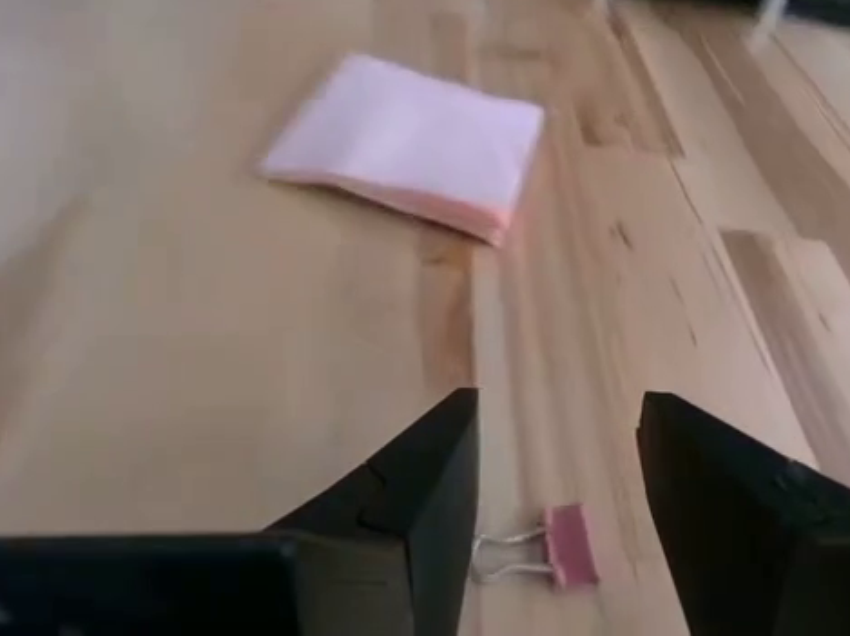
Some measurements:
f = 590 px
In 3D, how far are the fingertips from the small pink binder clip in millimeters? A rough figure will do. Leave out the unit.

35

